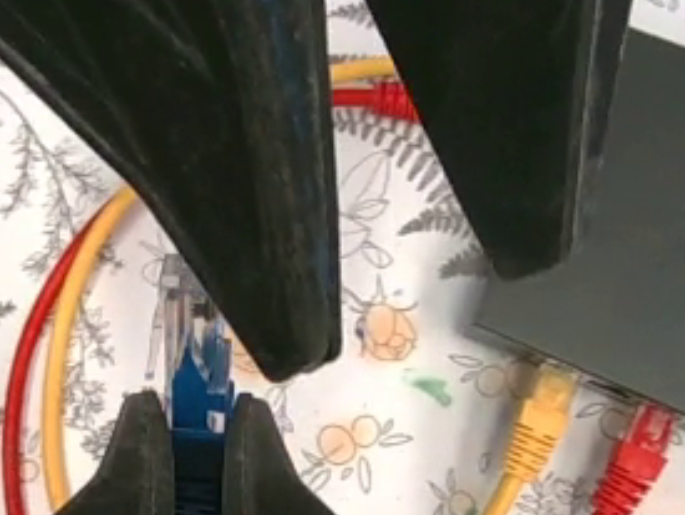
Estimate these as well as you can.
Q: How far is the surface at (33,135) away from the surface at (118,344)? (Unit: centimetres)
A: 8.2 cm
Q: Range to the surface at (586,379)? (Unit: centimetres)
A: 28.7 cm
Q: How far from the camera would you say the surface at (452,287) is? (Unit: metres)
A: 0.318 m
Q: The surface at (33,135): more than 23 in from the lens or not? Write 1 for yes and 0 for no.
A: 0
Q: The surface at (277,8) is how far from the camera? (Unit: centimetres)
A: 8.6 cm
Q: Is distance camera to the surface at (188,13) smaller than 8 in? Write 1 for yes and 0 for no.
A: 1
